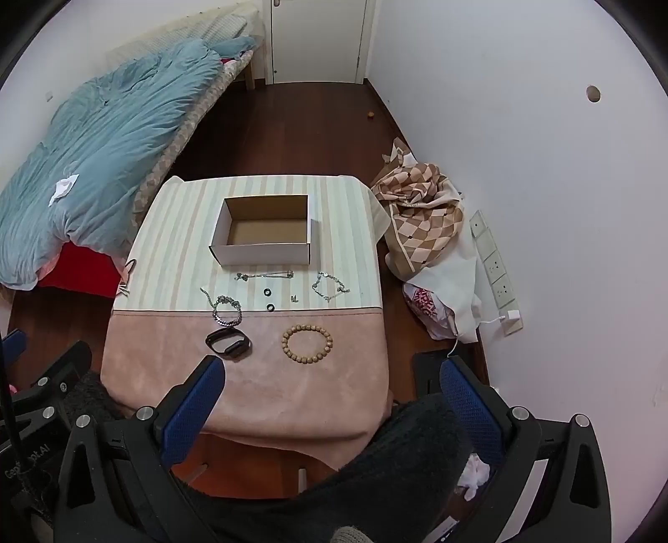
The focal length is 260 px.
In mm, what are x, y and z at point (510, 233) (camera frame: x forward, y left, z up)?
(647, -549, 156)

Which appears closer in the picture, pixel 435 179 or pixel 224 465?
pixel 224 465

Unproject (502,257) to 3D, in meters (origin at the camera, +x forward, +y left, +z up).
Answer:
(0.696, -0.546, 0.084)

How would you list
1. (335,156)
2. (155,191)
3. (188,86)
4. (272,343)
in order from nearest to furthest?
(272,343) → (155,191) → (188,86) → (335,156)

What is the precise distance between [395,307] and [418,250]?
237 mm

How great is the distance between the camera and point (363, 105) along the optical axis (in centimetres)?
170.1

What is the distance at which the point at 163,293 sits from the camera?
0.439 meters

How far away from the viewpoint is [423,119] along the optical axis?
1.078 meters

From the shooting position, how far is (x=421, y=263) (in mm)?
832

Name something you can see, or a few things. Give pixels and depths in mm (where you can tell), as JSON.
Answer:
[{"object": "silver bracelet", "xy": [330, 287]}, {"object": "black wristband", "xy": [228, 341], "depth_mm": 412}, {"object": "thin chain", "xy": [264, 276]}, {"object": "wooden bead bracelet", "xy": [307, 341]}, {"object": "chunky silver chain", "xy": [228, 311]}]

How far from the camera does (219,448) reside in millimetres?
671

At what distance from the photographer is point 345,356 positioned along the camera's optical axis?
0.418m

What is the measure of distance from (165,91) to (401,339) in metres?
1.361

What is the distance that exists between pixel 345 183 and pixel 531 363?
0.727 meters

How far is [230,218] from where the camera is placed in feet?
1.670

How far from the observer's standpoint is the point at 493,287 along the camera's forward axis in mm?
743

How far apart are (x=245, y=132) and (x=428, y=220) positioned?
1.327 metres

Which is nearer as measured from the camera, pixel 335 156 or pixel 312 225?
pixel 312 225
